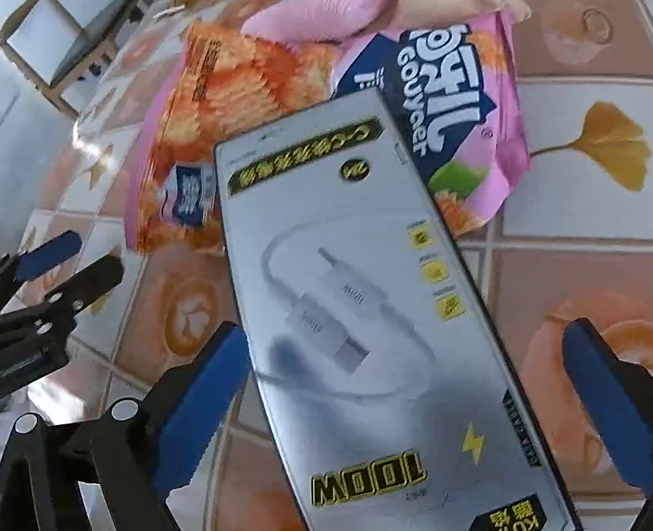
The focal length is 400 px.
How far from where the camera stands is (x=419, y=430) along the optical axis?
4.15 inches

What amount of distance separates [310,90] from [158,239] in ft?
0.37

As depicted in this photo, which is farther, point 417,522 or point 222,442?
point 222,442

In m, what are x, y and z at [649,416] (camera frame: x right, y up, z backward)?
(0.061, -0.033, -0.056)

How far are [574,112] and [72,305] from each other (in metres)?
0.27

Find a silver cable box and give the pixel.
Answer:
(396, 343)

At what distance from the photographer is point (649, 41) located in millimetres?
144

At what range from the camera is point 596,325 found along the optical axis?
11.7 cm

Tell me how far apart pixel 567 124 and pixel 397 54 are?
0.289ft

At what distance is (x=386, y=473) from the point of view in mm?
105

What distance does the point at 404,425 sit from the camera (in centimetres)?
10.8

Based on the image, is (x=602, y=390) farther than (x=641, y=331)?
No

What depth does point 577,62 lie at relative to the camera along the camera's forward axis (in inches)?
6.32

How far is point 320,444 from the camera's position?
0.12m

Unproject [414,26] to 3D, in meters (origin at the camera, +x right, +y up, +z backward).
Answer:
(0.042, 0.125, -0.178)

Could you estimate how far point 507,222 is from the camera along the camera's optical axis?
0.15 metres

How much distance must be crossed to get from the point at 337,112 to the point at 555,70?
0.12m

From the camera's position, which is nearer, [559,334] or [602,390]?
[602,390]
